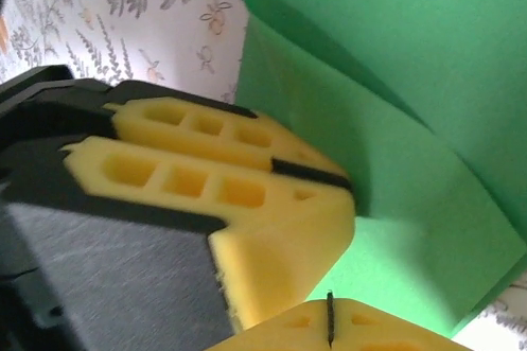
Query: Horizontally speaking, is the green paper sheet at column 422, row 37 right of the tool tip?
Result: yes
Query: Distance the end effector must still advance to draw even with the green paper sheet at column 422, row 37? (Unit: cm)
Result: Something like 1.7 cm.
